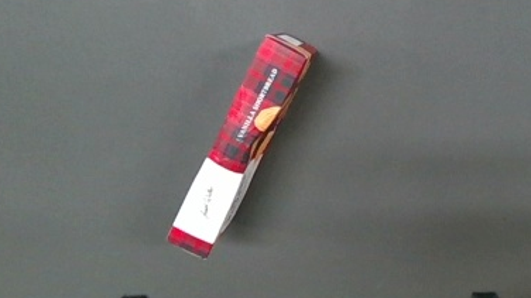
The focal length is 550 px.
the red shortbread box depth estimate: 476 mm
